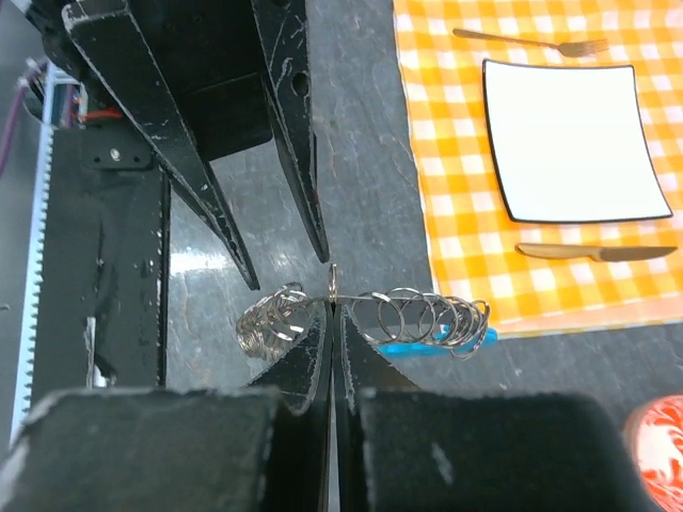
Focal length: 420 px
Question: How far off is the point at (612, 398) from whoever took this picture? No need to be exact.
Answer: Roughly 18 inches.

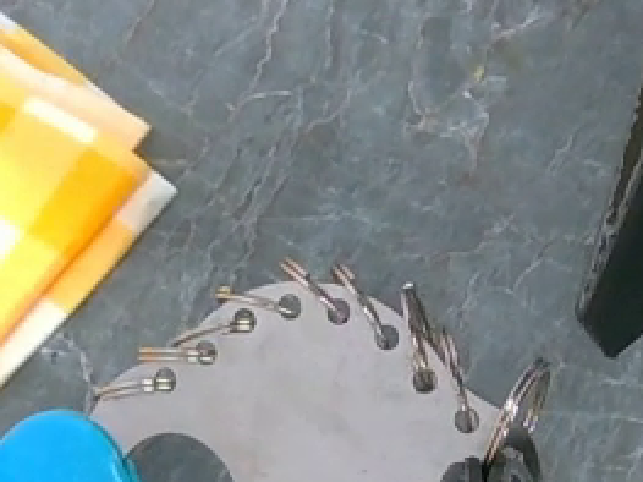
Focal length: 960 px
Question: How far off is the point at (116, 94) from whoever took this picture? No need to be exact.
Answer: Roughly 11 inches.

